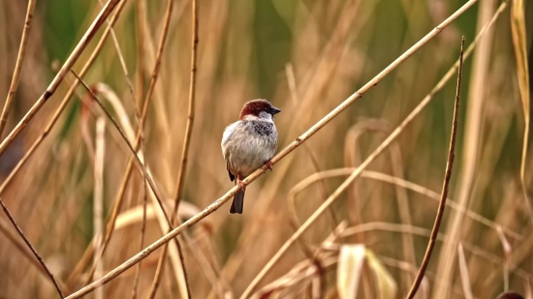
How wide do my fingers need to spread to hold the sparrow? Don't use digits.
Sixty-six millimetres.
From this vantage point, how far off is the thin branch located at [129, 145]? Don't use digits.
Eight hundred fifty-four millimetres.
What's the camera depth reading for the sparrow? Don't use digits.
One thousand ninety-seven millimetres.
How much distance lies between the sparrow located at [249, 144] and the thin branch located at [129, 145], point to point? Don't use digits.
Two hundred sixty-four millimetres.
